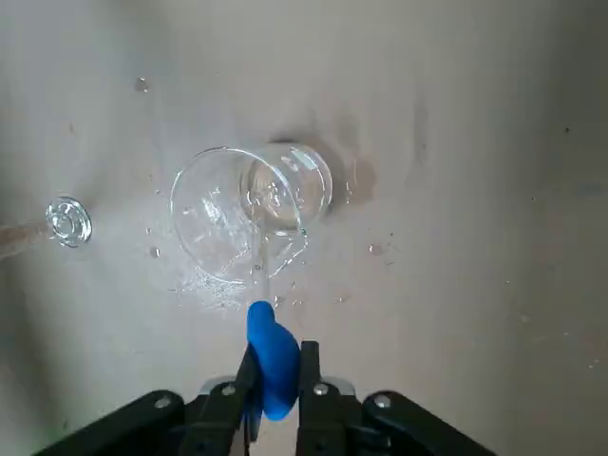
Prompt: In this picture, how far from the camera is the pipette @ (274, 365)?
(A) 5in (B) 17in (C) 9in (D) 3in
Response: (A) 5in

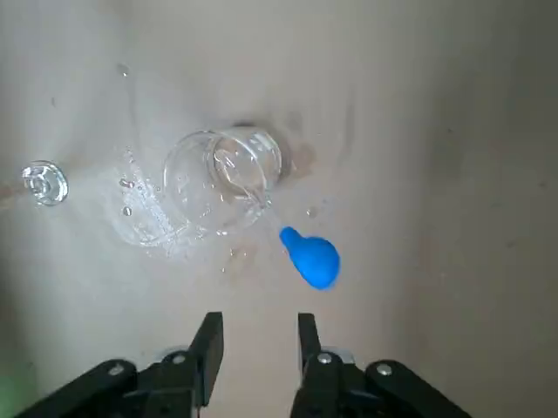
Prompt: In this picture, how far from the camera is the pipette @ (310, 259)?
(A) 17in (B) 8in (C) 4in
Response: (B) 8in

